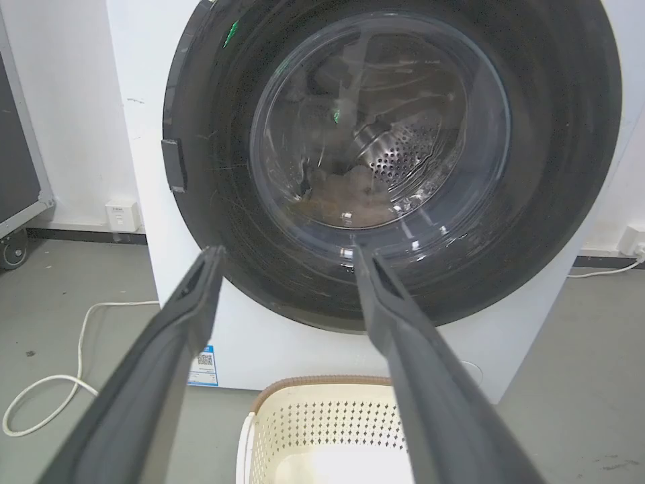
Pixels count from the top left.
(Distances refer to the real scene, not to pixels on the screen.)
<question>If I drew a straight line from the point at (596,95) to the point at (240,381), how long would it be?</question>
<answer>approx. 650 millimetres</answer>
<question>depth from camera for the door @ (550,167)</question>
<answer>approx. 378 millimetres</answer>
<question>Guess how far the point at (393,75) is from the lens.</question>
<answer>approx. 393 millimetres</answer>
<question>Estimate the distance from the camera to the point at (510,223).</question>
<answer>approx. 413 millimetres</answer>
<question>So how far is the door @ (550,167) from the machine @ (140,134)?</question>
<answer>approx. 480 millimetres</answer>
<question>Checking: how far is the point at (240,381) from my camera right now?</question>
<answer>approx. 607 millimetres</answer>
<question>Tell me the distance between the camera and the machine @ (140,134).</question>
<answer>approx. 383 millimetres</answer>
<question>Estimate depth: the point at (168,85).</question>
<answer>approx. 337 millimetres</answer>
